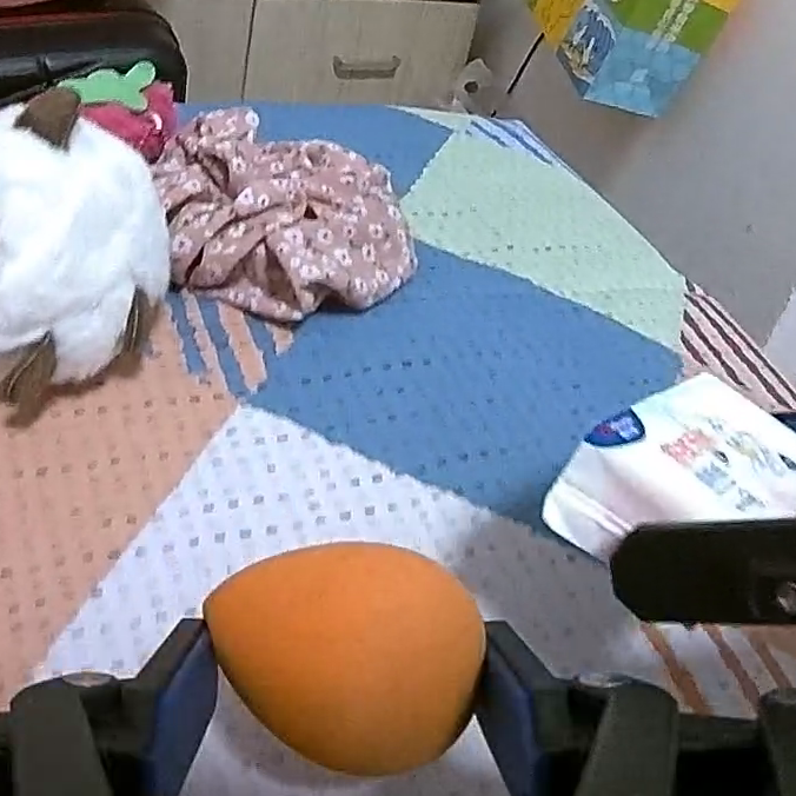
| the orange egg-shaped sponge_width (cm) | 4.0 |
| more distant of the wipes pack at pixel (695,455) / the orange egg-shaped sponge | wipes pack |
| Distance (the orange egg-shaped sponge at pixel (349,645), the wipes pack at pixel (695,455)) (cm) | 9.1 |
